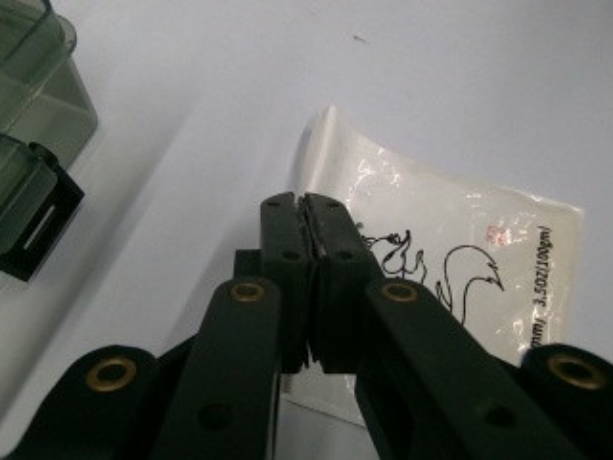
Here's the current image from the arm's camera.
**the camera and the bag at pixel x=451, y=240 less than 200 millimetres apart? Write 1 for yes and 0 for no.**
1

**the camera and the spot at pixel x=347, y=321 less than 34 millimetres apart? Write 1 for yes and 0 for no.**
0

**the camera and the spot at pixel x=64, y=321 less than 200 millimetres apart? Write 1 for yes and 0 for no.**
1

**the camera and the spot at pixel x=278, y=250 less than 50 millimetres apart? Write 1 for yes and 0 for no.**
0

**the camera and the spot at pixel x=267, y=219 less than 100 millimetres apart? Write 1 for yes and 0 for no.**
1

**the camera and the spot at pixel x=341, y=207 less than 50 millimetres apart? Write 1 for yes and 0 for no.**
0

